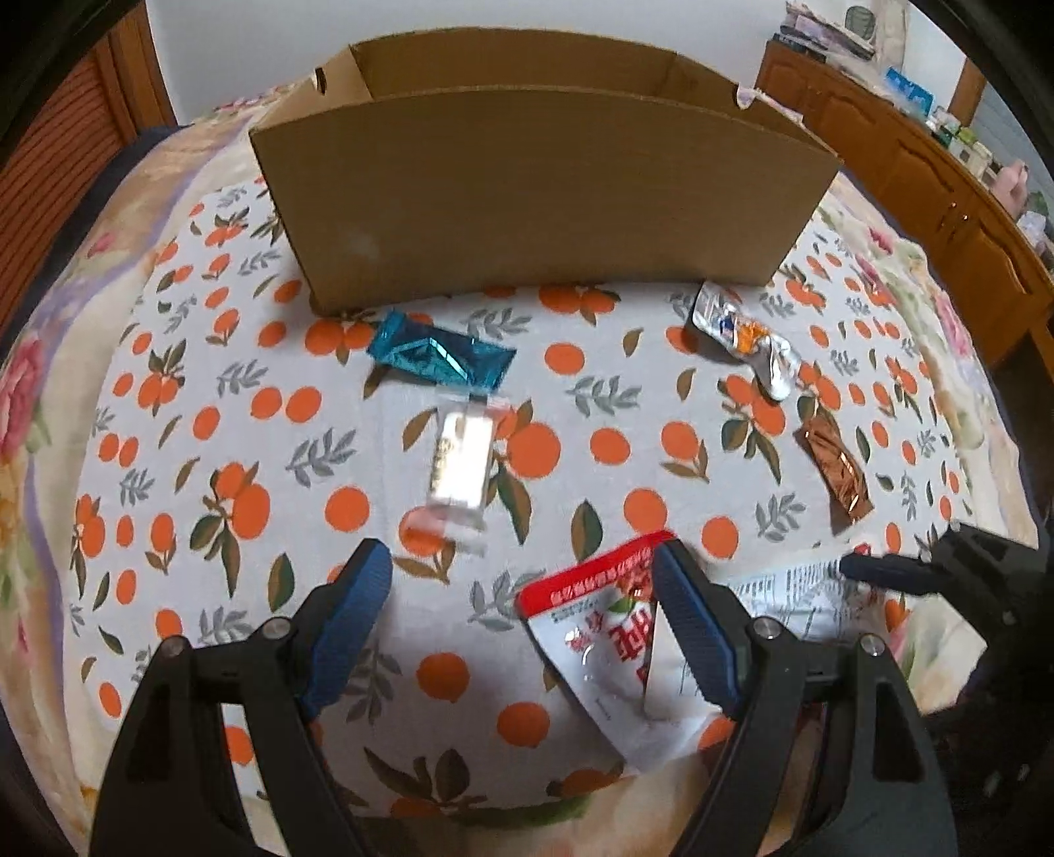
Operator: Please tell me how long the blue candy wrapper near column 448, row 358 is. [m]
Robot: 0.067 metres end to end.
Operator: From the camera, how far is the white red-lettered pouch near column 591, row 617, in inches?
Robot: Roughly 5.7 inches from the viewpoint.
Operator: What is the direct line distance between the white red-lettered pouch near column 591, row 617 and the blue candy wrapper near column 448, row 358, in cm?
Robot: roughly 12.9 centimetres
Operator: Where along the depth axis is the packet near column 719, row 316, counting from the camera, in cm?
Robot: I'd say 22.0 centimetres.
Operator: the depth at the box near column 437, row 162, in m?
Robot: The depth is 0.138 metres.
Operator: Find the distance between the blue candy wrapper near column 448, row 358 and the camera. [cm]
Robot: 18.4 centimetres from the camera.
